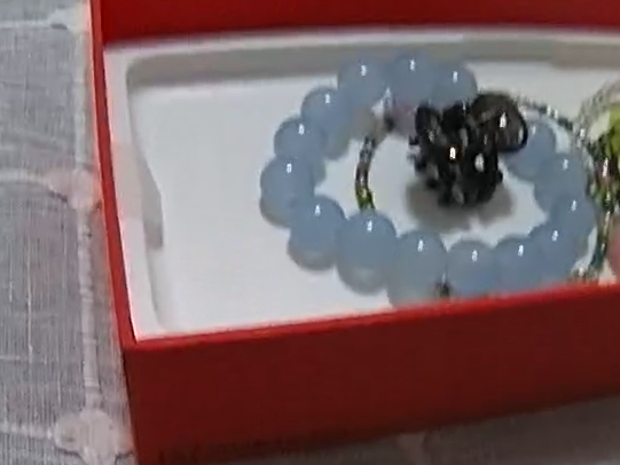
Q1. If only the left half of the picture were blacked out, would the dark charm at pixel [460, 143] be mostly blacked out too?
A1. no

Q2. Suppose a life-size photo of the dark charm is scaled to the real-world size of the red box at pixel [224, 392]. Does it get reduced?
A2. no

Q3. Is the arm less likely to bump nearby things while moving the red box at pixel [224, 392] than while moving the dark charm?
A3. no

